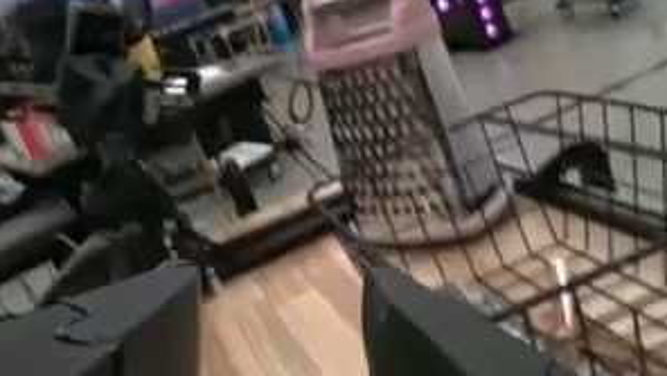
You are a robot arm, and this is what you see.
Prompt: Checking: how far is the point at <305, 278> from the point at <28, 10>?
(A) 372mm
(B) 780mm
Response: A

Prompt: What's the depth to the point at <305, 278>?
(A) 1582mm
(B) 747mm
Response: B

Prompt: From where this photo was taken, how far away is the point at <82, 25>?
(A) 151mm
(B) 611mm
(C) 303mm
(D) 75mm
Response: B

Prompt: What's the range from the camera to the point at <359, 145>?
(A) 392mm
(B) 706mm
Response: B

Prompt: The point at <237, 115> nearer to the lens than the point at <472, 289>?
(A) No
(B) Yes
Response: A

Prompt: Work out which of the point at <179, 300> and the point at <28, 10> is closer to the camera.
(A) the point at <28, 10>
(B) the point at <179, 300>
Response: B

